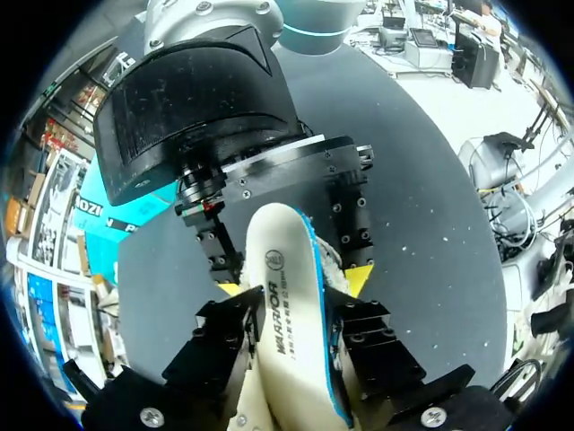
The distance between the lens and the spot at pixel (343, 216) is 10.4 cm.
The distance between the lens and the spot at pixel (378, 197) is 16.3 cm.
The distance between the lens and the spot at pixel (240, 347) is 6.0 cm.
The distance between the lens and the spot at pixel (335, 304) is 8.4 cm.
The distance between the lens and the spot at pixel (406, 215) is 14.8 cm.
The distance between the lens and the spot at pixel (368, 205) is 16.4 cm.
